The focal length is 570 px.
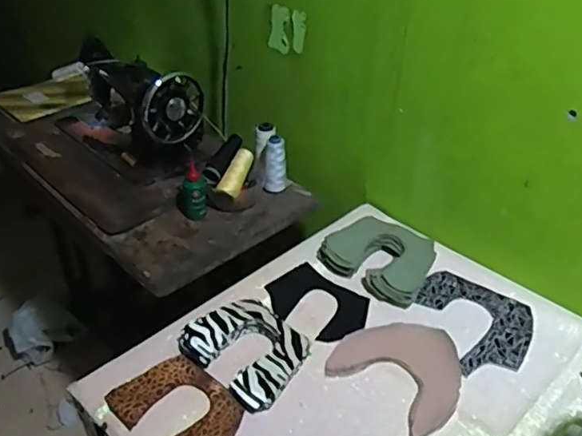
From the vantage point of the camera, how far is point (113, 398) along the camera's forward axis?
28.17 inches

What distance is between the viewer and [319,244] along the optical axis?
956 mm

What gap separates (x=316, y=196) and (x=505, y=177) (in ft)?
1.145

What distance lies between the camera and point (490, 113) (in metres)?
0.834

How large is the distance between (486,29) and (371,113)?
0.236m

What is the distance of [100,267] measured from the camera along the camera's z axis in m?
1.803

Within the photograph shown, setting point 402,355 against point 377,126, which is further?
point 377,126

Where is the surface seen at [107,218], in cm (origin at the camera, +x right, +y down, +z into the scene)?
(-33.3, 0.1, 101.1)

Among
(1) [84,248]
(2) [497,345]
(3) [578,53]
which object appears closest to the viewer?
(3) [578,53]

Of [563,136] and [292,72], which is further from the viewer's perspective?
[292,72]

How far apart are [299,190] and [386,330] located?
370 millimetres

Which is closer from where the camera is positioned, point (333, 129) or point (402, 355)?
point (402, 355)

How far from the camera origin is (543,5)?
0.725 metres

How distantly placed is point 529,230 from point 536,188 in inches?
2.82

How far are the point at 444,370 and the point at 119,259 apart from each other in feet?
1.810

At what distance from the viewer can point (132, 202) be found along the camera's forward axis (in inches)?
41.23

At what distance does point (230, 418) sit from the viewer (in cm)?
71.0

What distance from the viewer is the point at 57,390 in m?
1.522

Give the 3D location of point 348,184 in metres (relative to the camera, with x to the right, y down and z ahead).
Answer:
(0.104, -0.061, 1.053)

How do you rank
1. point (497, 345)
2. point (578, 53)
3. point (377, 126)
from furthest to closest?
point (377, 126), point (497, 345), point (578, 53)

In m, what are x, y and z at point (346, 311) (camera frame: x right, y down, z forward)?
(0.081, 0.140, 0.863)

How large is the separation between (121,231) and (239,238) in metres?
0.210

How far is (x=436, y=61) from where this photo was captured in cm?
85.3
